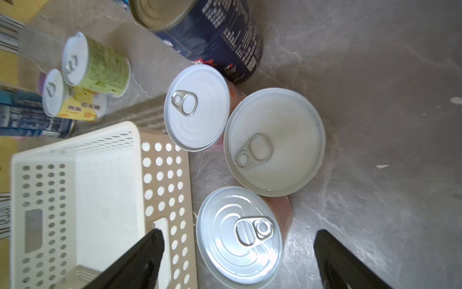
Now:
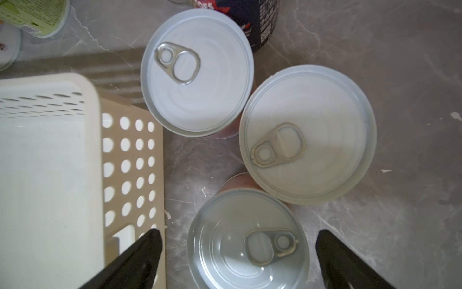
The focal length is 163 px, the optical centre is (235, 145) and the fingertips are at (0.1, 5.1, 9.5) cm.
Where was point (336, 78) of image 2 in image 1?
[289, 94]
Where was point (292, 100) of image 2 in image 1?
[259, 116]
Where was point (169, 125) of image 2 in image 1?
[181, 145]
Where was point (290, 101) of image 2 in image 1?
[258, 117]
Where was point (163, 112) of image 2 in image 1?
[178, 136]
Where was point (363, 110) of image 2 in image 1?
[314, 116]
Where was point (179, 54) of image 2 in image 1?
[185, 97]
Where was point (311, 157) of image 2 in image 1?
[278, 157]
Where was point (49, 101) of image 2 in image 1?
[118, 138]
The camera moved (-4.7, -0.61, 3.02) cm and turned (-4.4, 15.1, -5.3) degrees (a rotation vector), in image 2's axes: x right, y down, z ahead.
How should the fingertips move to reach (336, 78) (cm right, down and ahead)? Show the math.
Match in image 1: (289, 94)
Lens distortion: small
Corrected for the turn = (289, 94) rotated by (4.4, -15.1, 5.3) degrees = (250, 86)
Disparity in x = 250 - 336 = -86 px
Pixels from centre = 250 - 235 = 15 px
Depth = (focal length · move right - pixels from centre · move ahead) / disparity = (163 · (-4.7) - 15 · 3.02) / (-86) = (-766.1 - 45.3) / (-86) = -811.4 / (-86) = 9.4 cm
Right of the camera ≈ 5.9 cm
Down from the camera ≈ -3.6 cm
From the fingertips = (right, down, depth) - fingertips = (5.9, -3.6, 9.4) - (0.1, 5.1, 9.5) = (5.8, -8.7, -0.1) cm
If I closed now, would that point be between the fingertips? no
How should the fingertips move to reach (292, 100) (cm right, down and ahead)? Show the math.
Match in image 1: (259, 116)
Lens distortion: small
Corrected for the turn = (259, 116) rotated by (4.4, -15.1, 5.3) degrees = (219, 103)
Disparity in x = 219 - 292 = -73 px
Pixels from centre = 219 - 235 = -16 px
Depth = (focal length · move right - pixels from centre · move ahead) / disparity = (163 · (-4.7) - (-16) · 3.02) / (-73) = (-766.1 - (-48.32)) / (-73) = -717.78 / (-73) = 9.8 cm
Right of the camera ≈ 3.4 cm
Down from the camera ≈ -2.5 cm
From the fingertips = (right, down, depth) - fingertips = (3.4, -2.5, 9.8) - (0.1, 5.1, 9.5) = (3.3, -7.6, 0.3) cm
If I closed now, would that point be between the fingertips? no
